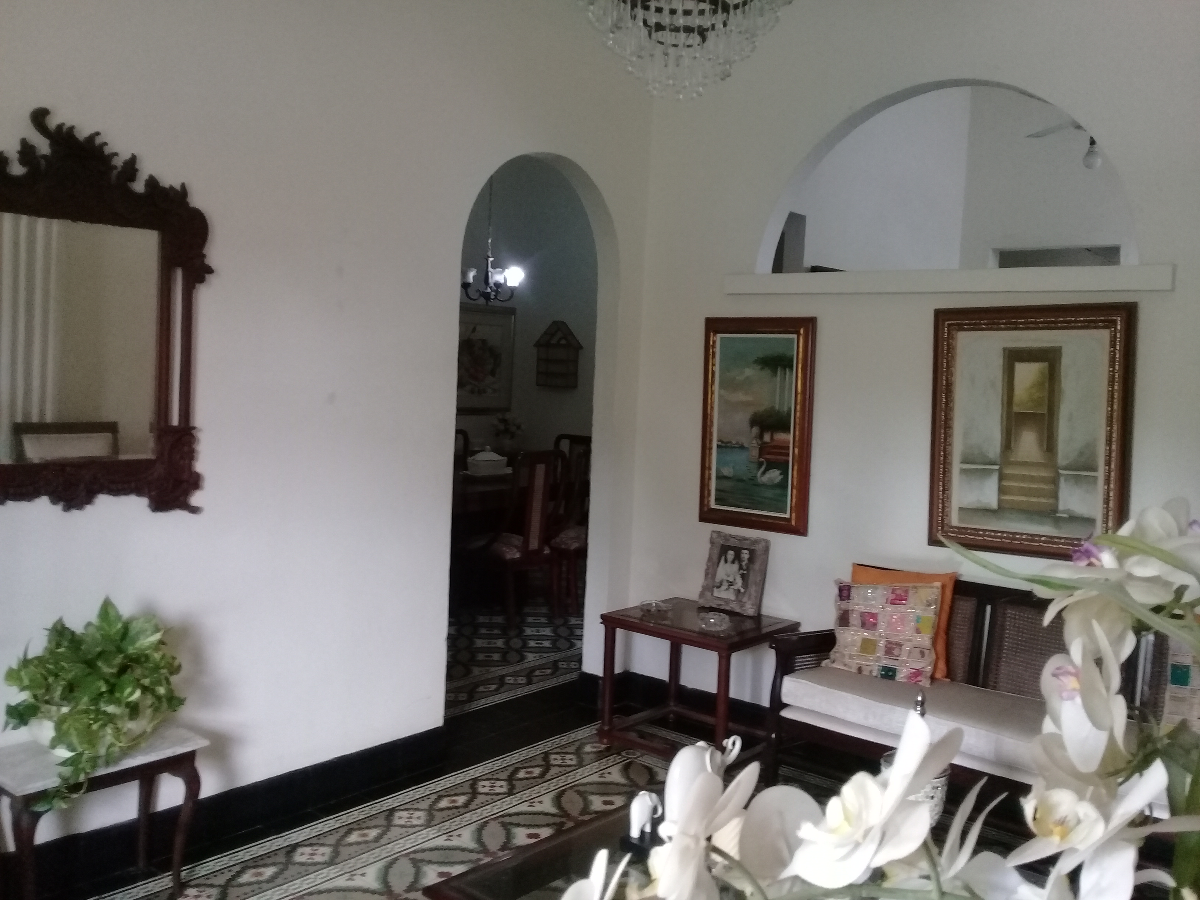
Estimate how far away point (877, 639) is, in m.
3.94
